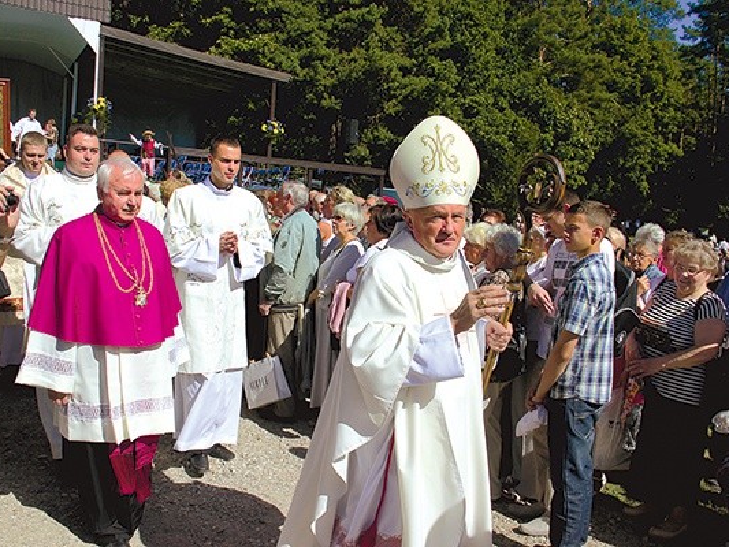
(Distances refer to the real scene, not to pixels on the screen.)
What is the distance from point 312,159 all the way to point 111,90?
734 cm

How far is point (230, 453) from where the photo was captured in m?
5.41

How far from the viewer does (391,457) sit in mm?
2944

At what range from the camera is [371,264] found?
293cm

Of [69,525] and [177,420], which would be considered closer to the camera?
[69,525]

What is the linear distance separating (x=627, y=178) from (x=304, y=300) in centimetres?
2886

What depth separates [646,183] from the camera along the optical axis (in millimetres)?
32456

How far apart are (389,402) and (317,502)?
0.60 meters

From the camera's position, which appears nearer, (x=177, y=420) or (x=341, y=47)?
(x=177, y=420)

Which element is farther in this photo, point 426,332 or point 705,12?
point 705,12

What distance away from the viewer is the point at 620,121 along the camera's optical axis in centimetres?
3357

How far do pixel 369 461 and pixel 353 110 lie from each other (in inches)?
914

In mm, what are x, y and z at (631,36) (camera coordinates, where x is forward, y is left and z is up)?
(35966, -13123, 11681)

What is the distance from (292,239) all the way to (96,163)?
74.4 inches

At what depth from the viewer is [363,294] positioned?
114 inches

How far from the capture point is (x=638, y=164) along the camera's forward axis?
31.9 meters

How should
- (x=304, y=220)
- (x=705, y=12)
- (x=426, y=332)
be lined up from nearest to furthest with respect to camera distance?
(x=426, y=332) → (x=304, y=220) → (x=705, y=12)

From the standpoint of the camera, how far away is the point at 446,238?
294 cm

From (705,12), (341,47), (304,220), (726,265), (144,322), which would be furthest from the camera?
(705,12)

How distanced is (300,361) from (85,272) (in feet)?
9.72

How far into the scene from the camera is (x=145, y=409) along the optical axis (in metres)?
3.96

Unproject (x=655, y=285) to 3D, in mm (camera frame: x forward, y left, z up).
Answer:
(6354, -2531, -101)

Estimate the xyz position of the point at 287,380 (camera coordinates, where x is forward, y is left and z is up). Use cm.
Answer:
(641, 68, -95)
